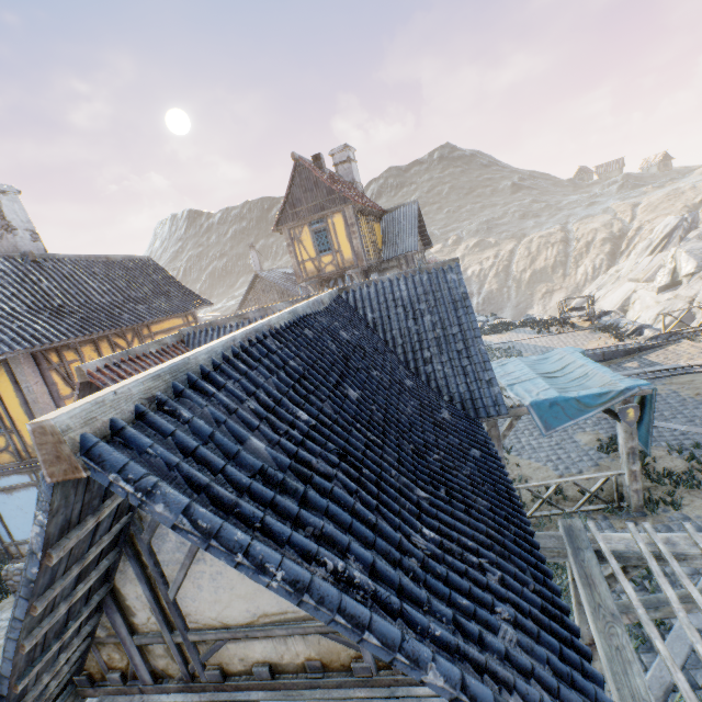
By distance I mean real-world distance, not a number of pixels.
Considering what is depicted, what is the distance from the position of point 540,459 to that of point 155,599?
10.6m

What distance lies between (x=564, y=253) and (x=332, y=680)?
71866 millimetres

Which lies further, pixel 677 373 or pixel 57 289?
pixel 677 373

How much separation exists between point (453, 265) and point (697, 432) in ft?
28.4

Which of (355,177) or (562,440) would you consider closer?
(562,440)

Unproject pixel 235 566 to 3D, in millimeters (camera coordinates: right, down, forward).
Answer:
(-603, 1123, 1828)

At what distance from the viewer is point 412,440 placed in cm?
461

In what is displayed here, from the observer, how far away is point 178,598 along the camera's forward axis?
3076 mm

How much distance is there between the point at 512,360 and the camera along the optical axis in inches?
406

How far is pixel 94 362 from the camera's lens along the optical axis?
7113 mm

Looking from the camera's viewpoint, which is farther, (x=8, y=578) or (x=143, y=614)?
(x=8, y=578)

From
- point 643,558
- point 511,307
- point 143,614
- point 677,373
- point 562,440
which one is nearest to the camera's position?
point 143,614

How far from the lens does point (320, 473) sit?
2713 millimetres

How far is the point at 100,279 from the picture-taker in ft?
43.5

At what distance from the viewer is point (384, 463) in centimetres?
348

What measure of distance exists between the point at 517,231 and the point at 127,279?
82.2 meters

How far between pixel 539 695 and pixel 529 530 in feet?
6.94

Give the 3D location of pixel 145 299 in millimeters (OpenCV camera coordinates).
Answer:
(-8244, -2045, 14070)

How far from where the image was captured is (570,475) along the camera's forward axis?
9.61 metres

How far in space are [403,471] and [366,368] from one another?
2352 millimetres

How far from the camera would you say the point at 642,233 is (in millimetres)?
53625

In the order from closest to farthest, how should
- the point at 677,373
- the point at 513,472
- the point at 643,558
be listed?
the point at 643,558, the point at 513,472, the point at 677,373

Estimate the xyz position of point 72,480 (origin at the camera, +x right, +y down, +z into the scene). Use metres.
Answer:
(-1.53, 0.71, 1.93)
